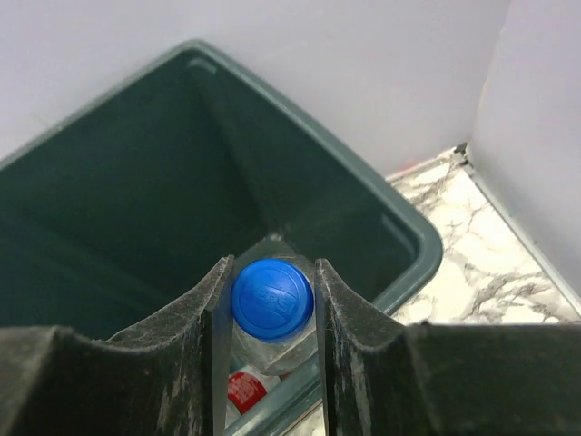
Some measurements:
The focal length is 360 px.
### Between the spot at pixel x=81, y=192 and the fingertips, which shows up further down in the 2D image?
the fingertips

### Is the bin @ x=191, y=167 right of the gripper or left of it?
left

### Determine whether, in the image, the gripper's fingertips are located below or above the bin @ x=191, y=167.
below

